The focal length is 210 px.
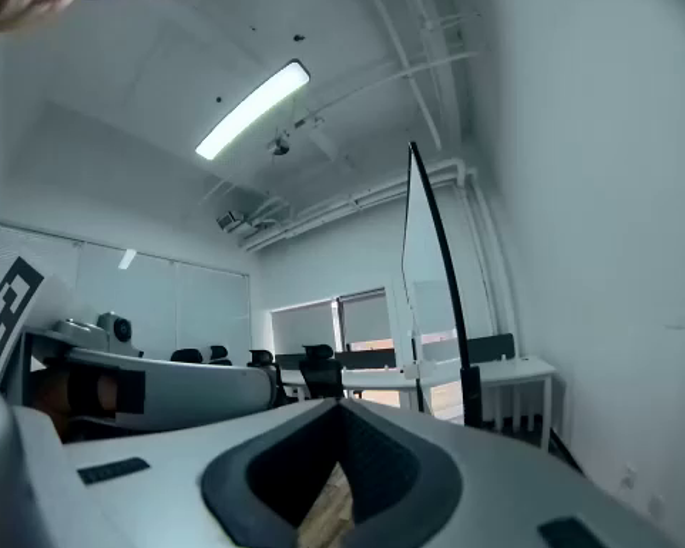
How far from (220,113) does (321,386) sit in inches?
124.04

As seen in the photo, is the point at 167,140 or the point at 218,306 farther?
the point at 218,306

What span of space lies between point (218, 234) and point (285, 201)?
123.0 cm

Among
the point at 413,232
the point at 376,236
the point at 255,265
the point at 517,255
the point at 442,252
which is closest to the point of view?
the point at 442,252

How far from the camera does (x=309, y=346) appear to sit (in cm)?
200.3

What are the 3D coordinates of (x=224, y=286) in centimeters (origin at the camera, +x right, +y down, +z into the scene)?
(-181.9, 17.0, 304.1)

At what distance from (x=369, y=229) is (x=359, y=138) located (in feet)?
3.943

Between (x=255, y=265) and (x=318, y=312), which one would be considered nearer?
(x=318, y=312)

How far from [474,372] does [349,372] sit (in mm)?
2434

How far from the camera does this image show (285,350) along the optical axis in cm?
331.8

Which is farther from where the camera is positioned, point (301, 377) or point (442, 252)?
point (301, 377)

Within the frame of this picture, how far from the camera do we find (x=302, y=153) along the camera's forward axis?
8.985 feet

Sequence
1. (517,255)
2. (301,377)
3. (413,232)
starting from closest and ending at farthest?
(413,232), (517,255), (301,377)

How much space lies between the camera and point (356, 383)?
1.979 meters

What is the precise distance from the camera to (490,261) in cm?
208.1

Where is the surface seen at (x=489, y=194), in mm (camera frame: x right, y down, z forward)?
(1679, -949, 2170)

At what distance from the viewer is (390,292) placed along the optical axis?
256.8cm

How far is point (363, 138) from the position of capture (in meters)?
2.582

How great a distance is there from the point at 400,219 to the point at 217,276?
275.1 cm

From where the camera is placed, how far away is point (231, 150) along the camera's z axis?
2435 millimetres

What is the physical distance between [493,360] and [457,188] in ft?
6.328

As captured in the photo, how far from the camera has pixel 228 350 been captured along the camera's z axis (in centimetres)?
280.5

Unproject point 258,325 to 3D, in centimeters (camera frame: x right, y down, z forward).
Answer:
(-141.8, 84.8, 338.5)
